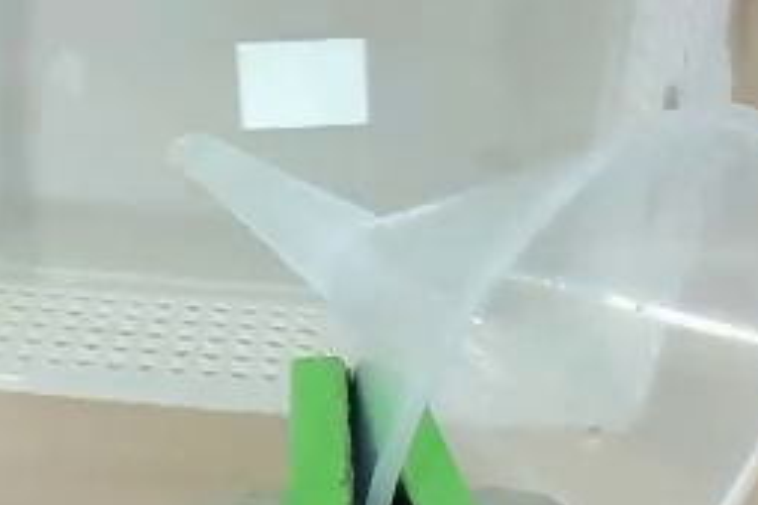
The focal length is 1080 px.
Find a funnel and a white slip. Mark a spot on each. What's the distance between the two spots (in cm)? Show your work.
Funnel: pixel (622, 280), depth ≈ 18.1 cm
White slip: pixel (301, 78), depth ≈ 42.9 cm
Gap in the image plane ≈ 8.2 cm
Depth gap = 42.9 - 18.1 = 24.8 cm
Straight-line distance = √(gap in the image plane² + depth gap²) = √(8.2² + 24.8²) = 26.1 cm
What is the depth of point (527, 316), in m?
0.19
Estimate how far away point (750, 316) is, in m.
0.17
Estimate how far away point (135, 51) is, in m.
0.42
